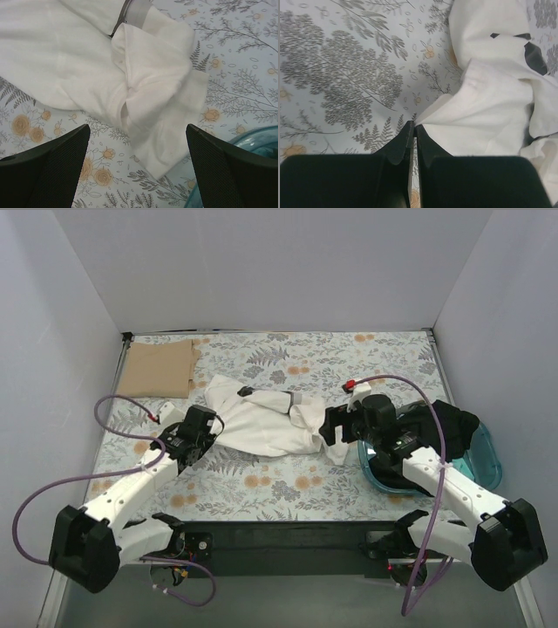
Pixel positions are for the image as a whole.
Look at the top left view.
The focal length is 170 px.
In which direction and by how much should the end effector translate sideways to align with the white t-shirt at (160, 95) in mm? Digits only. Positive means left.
-29

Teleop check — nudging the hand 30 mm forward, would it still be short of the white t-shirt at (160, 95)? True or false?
True

